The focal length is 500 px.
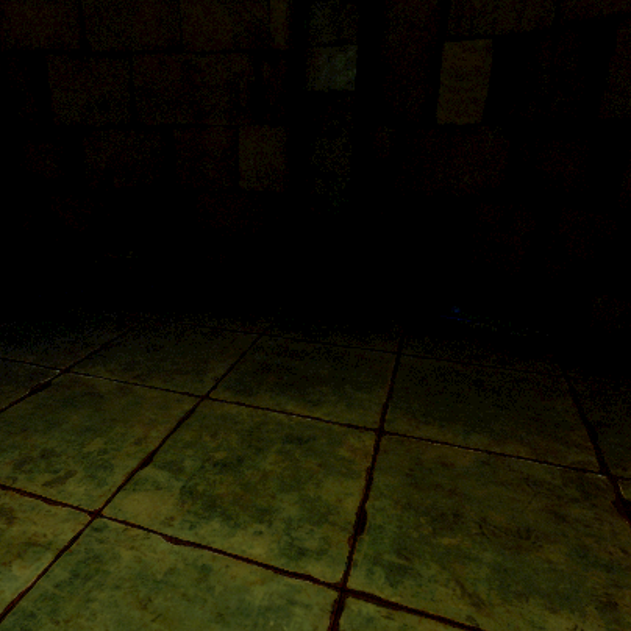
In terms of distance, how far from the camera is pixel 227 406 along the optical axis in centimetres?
310

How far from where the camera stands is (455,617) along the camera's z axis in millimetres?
1880

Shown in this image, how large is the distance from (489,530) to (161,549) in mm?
1412

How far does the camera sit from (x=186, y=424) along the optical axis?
2.89 meters

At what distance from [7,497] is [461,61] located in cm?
439

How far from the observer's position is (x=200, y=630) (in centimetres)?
172

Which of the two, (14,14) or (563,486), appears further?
(14,14)

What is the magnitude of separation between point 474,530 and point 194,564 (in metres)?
1.21

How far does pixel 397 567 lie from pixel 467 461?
866 mm

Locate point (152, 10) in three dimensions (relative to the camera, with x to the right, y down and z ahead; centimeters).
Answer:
(-151, -278, 436)

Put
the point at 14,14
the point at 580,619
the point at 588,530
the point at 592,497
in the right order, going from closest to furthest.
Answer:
the point at 580,619
the point at 588,530
the point at 592,497
the point at 14,14

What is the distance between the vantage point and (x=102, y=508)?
7.23 feet

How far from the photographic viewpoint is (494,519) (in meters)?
2.37

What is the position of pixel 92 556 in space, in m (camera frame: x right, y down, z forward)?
(-0.92, 0.99, 1.95)

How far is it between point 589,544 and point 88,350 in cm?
335

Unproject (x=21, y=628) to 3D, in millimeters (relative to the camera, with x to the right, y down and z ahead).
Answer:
(-1043, 1103, 1640)

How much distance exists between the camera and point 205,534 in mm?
2119

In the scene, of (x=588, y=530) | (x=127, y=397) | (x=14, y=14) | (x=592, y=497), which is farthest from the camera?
(x=14, y=14)

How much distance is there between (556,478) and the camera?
268cm

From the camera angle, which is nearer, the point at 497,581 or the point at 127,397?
the point at 497,581

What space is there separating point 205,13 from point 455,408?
3987mm

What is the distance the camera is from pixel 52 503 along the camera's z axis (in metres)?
2.20

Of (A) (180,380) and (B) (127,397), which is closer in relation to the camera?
(B) (127,397)
